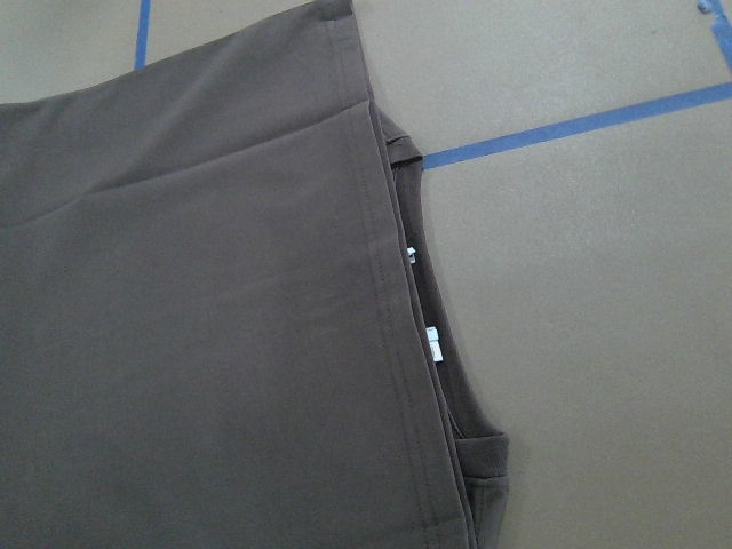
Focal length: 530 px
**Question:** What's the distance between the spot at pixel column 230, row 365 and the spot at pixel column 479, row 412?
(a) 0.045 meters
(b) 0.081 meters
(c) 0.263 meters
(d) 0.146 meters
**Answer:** (d)

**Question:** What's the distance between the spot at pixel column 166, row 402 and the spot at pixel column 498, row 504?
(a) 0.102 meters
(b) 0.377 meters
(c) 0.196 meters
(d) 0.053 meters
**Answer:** (c)

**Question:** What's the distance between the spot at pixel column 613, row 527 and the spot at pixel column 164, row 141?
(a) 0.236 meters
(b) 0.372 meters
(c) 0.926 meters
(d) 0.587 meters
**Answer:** (b)

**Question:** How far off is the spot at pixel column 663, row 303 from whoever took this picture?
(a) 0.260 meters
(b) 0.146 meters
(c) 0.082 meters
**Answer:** (a)

